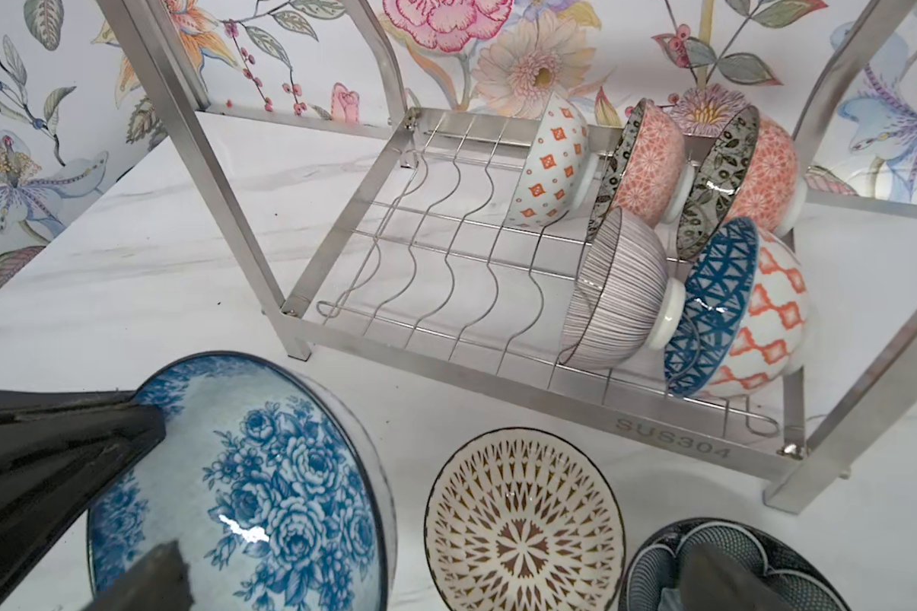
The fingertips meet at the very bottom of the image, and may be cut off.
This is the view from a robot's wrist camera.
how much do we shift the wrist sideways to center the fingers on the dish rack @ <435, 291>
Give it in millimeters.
That's 11 millimeters right.
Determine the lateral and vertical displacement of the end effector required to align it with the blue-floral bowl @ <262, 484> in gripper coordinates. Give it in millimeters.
It's 67 millimeters left and 80 millimeters down.
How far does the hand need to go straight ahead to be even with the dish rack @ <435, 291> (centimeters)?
37.2 centimeters in the pointing direction.
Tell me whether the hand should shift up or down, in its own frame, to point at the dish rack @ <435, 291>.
The gripper should go down.
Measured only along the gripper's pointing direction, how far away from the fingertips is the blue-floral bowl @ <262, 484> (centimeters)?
9.4 centimeters more.
